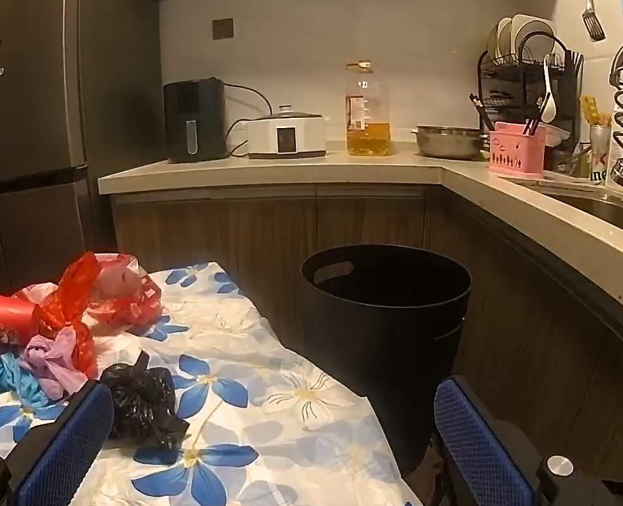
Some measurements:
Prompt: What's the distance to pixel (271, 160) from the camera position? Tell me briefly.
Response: Close to 117.7 cm.

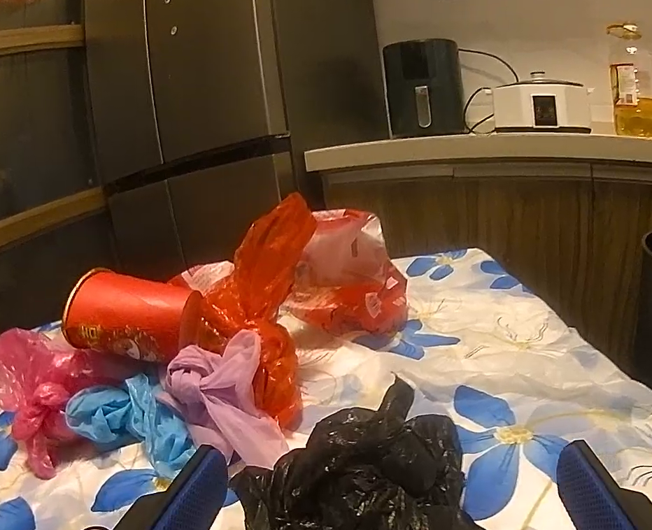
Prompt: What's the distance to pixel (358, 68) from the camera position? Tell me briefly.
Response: Close to 127.4 cm.

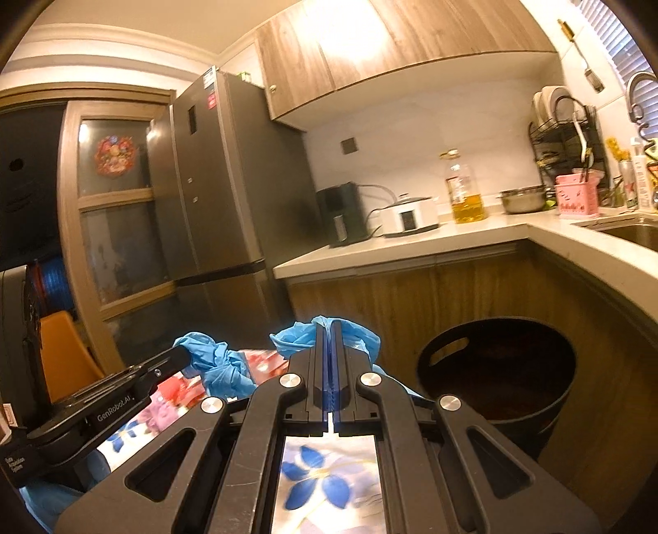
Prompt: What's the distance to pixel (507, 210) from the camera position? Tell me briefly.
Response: Close to 95.3 cm.

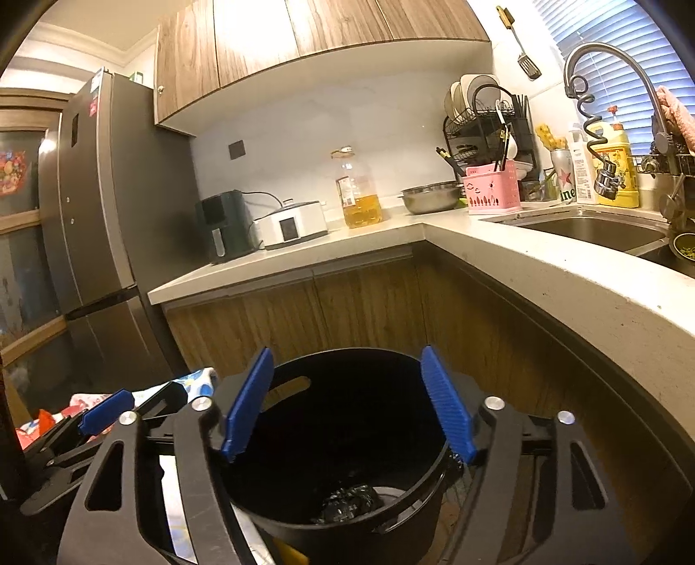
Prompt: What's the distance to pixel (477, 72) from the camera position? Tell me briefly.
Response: Close to 90.3 cm.

